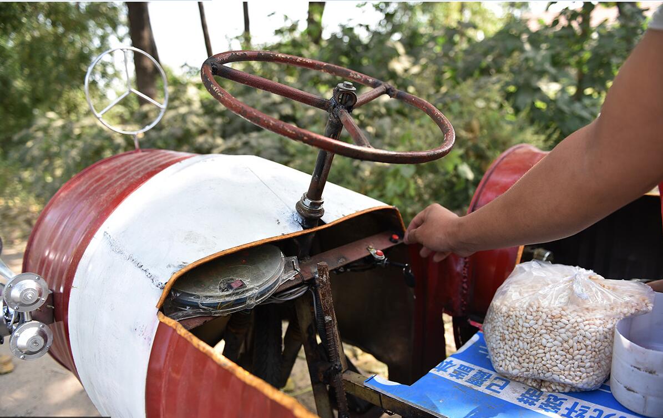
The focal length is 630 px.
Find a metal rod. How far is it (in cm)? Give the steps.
Position in the image: (324, 160)
Edges: (313, 200), (336, 116)
Apparent size = √((336 - 313)² + (200 - 116)²) = 87 px
True size ≈ 13.6 cm
Distance = focal length · true size / apparent size = 630 · 13.6 / 87 = 98.5 cm
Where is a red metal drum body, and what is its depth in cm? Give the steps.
Position in the image: (82, 225)
Edges: (50, 353), (128, 152)
Apparent size = √((128 - 50)² + (353 - 152)²) = 216 px
True size ≈ 40.9 cm
Distance = focal length · true size / apparent size = 630 · 40.9 / 216 = 119.3 cm
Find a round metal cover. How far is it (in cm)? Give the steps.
Position in the image: (231, 281)
Edges: (173, 299), (284, 263)
Apparent size = √((284 - 173)² + (299 - 263)²) = 117 px
True size ≈ 18.3 cm
Distance = focal length · true size / apparent size = 630 · 18.3 / 117 = 98.5 cm
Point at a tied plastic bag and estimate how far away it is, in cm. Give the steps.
Position in the image: (558, 325)
Edges: (487, 347), (653, 295)
Apparent size = √((653 - 487)² + (347 - 295)²) = 174 px
True size ≈ 27.5 cm
Distance = focal length · true size / apparent size = 630 · 27.5 / 174 = 99.6 cm
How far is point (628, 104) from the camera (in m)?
0.77
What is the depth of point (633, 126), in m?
0.77
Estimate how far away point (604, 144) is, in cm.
80.2
